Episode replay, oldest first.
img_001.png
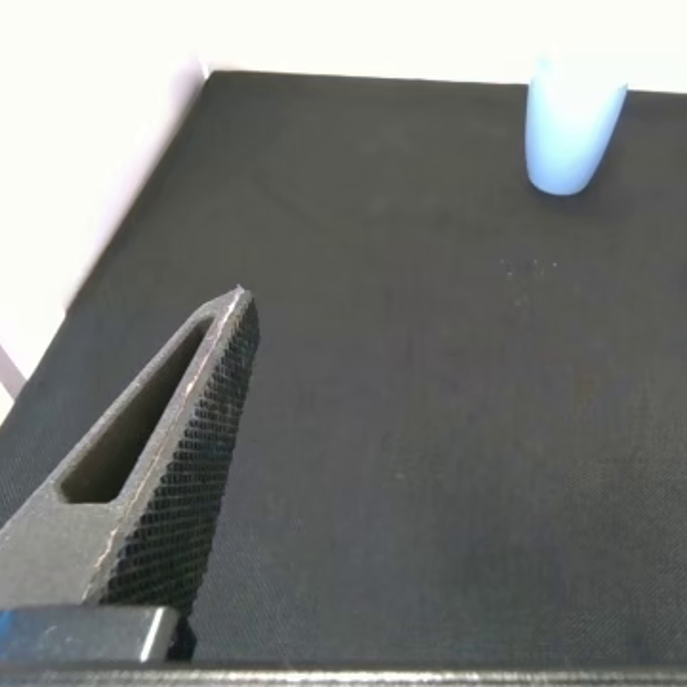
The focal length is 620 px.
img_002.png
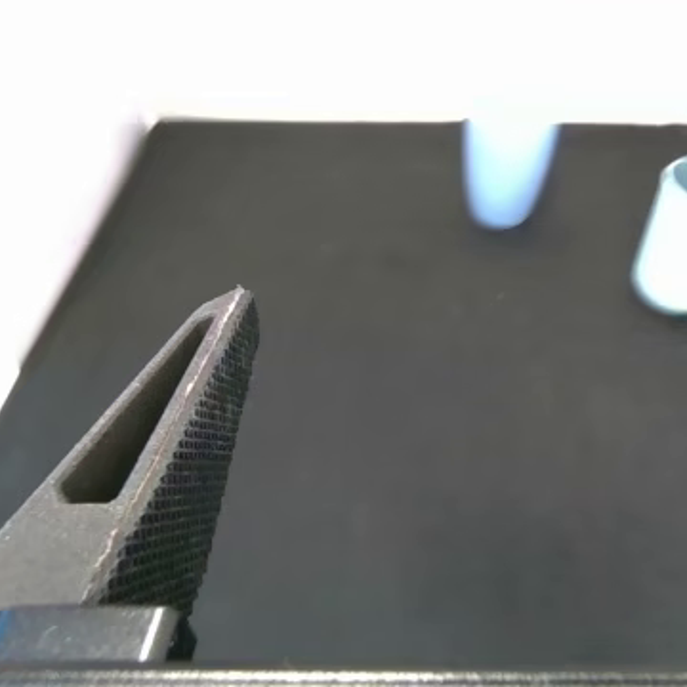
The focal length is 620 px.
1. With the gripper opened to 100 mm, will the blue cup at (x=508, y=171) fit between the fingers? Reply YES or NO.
YES
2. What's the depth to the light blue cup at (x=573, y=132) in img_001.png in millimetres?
476 mm
